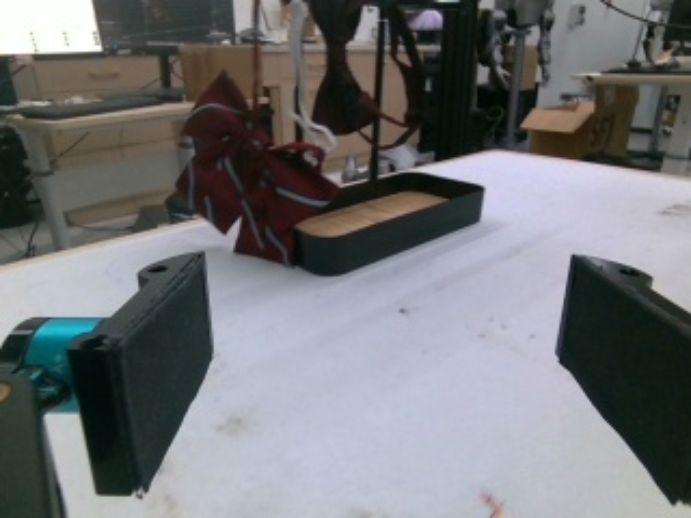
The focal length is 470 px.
I'm wondering how far the point at (482, 294) is from the point at (18, 357). Measure in cm. Use a full sentence. The real-world distance between the point at (18, 357) and the point at (482, 294) is approximately 27.6cm.
what depth is the point at (482, 294) at
Measure in cm. Use a full sentence. Relative to the camera, the point at (482, 294) sits at a depth of 30.9cm.
Determine whether the point at (560, 139) is positioned farther from the camera than the point at (11, 83). yes
Calculate the distance from the point at (214, 93) to the point at (560, 139). Measure in cm. Use a full sentence. The actual distance between the point at (214, 93) and the point at (560, 139) is close to 212.1cm.
